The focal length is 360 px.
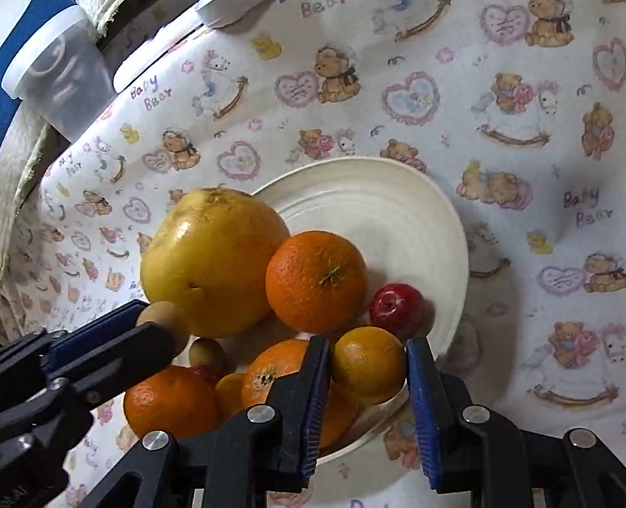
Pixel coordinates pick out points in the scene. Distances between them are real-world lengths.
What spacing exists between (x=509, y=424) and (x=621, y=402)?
0.090 metres

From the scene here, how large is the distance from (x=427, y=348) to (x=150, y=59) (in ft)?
0.953

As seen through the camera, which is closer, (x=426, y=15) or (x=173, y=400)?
(x=173, y=400)

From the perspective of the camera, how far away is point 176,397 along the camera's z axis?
135 mm

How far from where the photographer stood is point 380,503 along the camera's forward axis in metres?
0.121

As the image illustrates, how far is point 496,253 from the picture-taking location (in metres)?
0.186

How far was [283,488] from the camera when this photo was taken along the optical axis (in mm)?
69

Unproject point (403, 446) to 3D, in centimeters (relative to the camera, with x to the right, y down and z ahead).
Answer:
(3.6, 8.2, 13.1)

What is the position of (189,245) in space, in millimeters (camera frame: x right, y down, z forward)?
(-61, -4, 168)

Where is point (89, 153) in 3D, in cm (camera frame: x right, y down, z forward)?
(-20.2, -8.7, 26.2)

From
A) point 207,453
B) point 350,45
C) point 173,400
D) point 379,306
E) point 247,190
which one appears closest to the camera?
point 207,453

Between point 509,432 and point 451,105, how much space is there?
17.9cm

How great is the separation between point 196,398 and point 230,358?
6.5 centimetres

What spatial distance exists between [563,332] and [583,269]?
4.4cm

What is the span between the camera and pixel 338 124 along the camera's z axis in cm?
21.9

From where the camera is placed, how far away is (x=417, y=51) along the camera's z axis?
0.570ft

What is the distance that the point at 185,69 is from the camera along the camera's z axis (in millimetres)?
203

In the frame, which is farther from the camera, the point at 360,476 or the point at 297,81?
the point at 297,81

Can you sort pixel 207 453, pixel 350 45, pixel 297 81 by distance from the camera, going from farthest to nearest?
1. pixel 297 81
2. pixel 350 45
3. pixel 207 453

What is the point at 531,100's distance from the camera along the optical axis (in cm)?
15.4

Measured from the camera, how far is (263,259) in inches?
7.10

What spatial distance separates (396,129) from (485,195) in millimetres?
69

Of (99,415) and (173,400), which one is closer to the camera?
(173,400)
